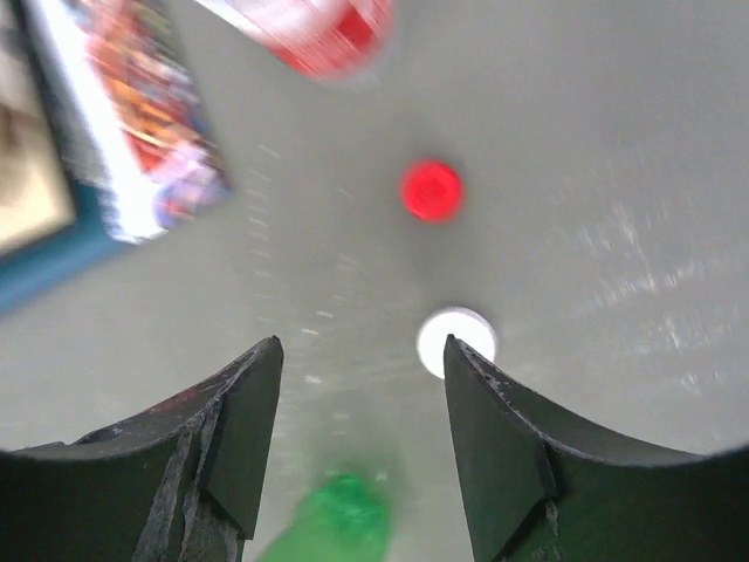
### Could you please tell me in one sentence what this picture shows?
A black two-fingered gripper is held over a grey surface with a few colourful objects on it, including small round red and white pieces.

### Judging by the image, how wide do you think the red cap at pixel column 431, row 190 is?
3.4 centimetres

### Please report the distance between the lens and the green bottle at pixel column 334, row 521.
24.8 centimetres

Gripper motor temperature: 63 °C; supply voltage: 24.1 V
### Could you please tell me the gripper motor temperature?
The gripper motor temperature is 63 °C.

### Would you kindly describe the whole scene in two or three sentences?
The view looks down on a grey surface, with two black gripper fingers reaching in from the bottom corners. A small red disc and a white disc lie near the middle, and a translucent green object shows at the bottom edge. Towards the top are a blurry red and white object and a flat item with a colourful print, and soft light reflections are scattered over the surface.

